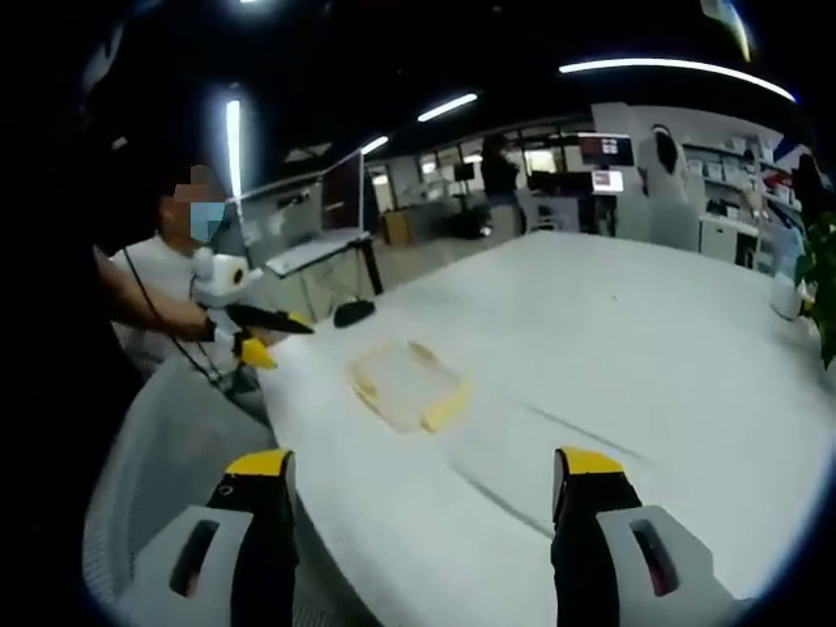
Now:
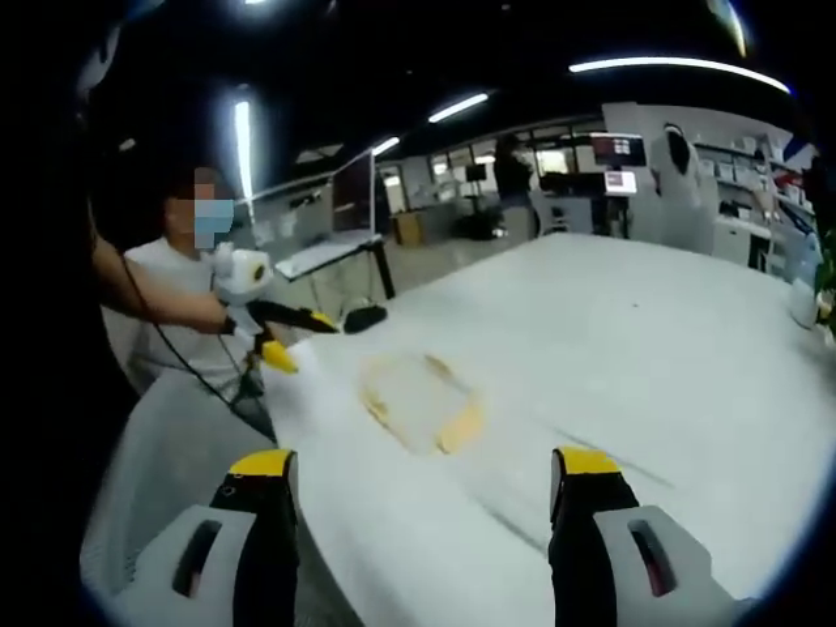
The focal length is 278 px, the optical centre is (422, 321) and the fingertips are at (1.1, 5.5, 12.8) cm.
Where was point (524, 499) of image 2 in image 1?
[508, 473]
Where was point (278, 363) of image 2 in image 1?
[259, 361]
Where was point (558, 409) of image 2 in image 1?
[540, 392]
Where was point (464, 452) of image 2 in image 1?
[450, 432]
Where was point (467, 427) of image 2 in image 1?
[453, 410]
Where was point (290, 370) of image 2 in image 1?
[270, 366]
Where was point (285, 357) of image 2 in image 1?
[266, 354]
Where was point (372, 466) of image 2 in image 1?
[363, 447]
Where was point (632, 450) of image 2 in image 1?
[613, 430]
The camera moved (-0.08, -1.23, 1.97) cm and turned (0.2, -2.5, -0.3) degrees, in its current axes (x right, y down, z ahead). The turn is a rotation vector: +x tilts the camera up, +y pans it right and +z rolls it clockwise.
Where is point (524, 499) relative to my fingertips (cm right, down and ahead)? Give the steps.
In image 1: (508, 473)
Lens distortion: too large to triangulate
Depth ≈ 18.6 cm
Right of the camera ≈ 8.5 cm
Down from the camera ≈ 14.9 cm
From the fingertips = (right, down, depth) - fingertips = (8.5, 14.9, 18.6) - (1.1, 5.5, 12.8) = (7.4, 9.4, 5.8) cm
Would the fingertips close on that exact spot? no
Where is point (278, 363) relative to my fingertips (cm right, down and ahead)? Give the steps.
In image 1: (259, 361)
Lens distortion: too large to triangulate
Depth ≈ 29.5 cm
Right of the camera ≈ -17.1 cm
Down from the camera ≈ 5.0 cm
From the fingertips = (right, down, depth) - fingertips = (-17.1, 5.0, 29.5) - (1.1, 5.5, 12.8) = (-18.2, -0.5, 16.7) cm
Would the fingertips close on that exact spot? no
